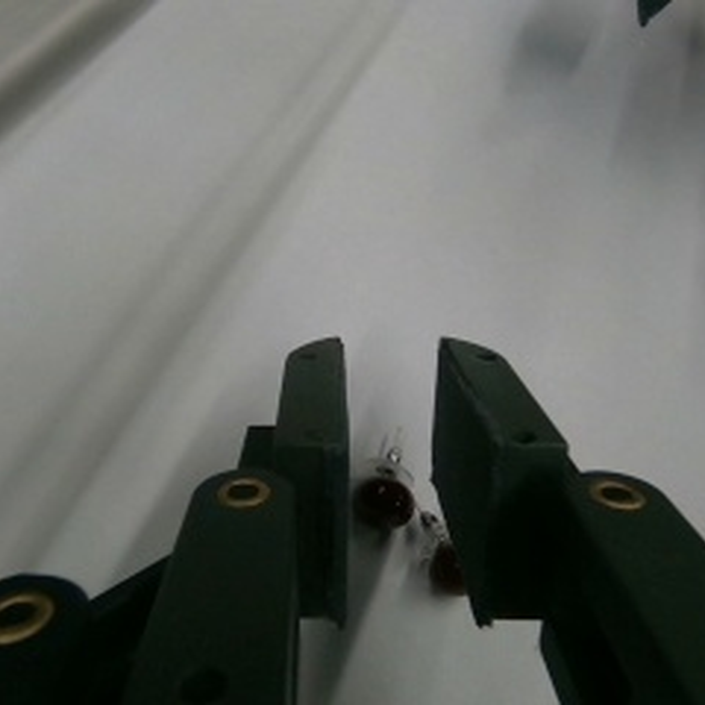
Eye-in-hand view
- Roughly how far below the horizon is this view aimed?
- 58 degrees
